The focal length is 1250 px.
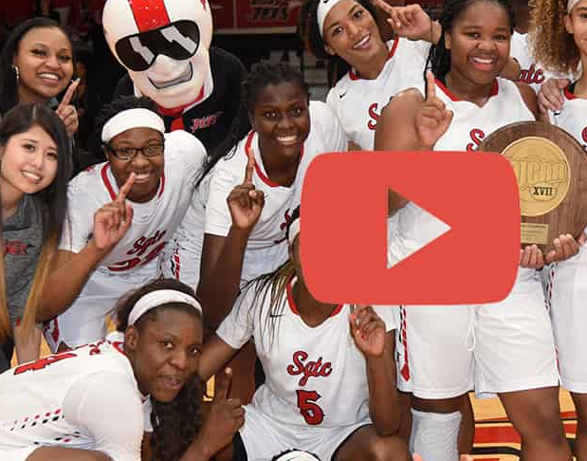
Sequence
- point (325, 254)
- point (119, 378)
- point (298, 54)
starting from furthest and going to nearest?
point (298, 54) > point (325, 254) > point (119, 378)

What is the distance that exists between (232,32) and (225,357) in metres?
12.1

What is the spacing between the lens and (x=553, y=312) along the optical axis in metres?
4.13

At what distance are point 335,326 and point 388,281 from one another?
31 cm

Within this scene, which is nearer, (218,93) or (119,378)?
(119,378)

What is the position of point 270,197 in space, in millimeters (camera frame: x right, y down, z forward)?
(-80, -116, 4470)

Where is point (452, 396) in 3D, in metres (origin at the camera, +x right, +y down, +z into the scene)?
(0.54, 0.56, 4.18)

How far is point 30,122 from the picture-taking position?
13.4ft

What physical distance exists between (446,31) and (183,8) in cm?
102

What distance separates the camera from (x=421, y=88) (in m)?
4.51

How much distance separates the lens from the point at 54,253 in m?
4.15

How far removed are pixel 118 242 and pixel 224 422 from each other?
0.93m

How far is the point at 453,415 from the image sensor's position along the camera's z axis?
4.29 meters

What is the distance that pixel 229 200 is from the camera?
4.25m

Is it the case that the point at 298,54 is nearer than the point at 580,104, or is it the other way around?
the point at 580,104

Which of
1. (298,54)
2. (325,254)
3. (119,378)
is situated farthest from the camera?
(298,54)

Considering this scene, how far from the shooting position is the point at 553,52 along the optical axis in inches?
169

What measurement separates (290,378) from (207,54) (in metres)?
1.29

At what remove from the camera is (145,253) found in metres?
4.75

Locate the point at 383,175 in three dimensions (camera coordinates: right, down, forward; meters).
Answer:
(0.30, -0.18, 4.21)

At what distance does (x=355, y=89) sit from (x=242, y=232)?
2.89ft

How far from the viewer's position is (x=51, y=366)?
3806 mm

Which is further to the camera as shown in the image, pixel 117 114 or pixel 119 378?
pixel 117 114
